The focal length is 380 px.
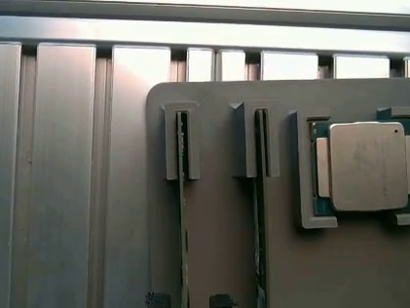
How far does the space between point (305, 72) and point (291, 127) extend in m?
0.034

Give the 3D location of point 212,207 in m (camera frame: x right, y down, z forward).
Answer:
(0.004, 0.027, 0.196)

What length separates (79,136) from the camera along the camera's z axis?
0.197 metres

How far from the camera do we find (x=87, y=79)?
0.199m

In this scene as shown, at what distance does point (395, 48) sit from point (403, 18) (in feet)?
0.064

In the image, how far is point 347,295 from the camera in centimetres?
20.1

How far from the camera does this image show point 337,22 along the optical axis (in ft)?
0.723

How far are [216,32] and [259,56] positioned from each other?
2.7 centimetres

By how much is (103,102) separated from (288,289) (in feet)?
0.444

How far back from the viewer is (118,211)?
0.641ft

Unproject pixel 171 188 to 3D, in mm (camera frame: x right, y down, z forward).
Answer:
(-17, 18, 195)

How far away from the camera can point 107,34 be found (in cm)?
20.2

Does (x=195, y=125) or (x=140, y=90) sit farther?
(x=140, y=90)

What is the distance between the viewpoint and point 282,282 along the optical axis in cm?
19.7

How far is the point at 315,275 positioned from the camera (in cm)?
19.9

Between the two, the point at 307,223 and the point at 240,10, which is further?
the point at 240,10
